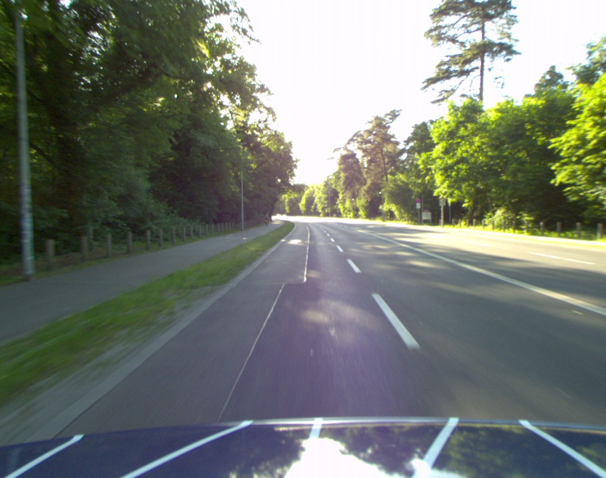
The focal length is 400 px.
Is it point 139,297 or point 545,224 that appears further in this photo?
point 545,224

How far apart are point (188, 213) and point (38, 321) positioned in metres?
27.1

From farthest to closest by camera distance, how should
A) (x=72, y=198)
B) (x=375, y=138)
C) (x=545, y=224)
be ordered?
(x=375, y=138) → (x=545, y=224) → (x=72, y=198)

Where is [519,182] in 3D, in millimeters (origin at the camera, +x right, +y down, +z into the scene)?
(15562, -4079, 27819)

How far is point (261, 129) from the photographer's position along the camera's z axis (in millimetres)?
44263

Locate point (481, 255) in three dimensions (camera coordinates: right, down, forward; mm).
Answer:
(6353, 570, 13979)

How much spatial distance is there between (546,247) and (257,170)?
35744 millimetres

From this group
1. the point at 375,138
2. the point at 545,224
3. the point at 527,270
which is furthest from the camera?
the point at 375,138

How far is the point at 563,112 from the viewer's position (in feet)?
88.1

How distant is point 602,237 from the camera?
19538mm

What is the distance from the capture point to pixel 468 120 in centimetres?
3225

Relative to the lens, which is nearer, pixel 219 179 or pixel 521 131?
pixel 521 131

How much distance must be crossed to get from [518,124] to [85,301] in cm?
2978

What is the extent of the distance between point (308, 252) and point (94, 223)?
884 centimetres

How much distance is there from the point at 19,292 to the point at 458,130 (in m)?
31.9

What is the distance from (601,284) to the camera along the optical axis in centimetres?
826

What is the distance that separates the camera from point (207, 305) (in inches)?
311

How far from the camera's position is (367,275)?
10.7 meters

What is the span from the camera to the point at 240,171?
3432cm

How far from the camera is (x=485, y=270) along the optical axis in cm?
1074

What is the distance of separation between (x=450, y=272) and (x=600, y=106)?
685 inches

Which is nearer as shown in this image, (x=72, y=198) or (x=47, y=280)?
(x=47, y=280)

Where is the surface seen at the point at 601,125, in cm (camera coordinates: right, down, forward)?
(1454, -551, 1859)
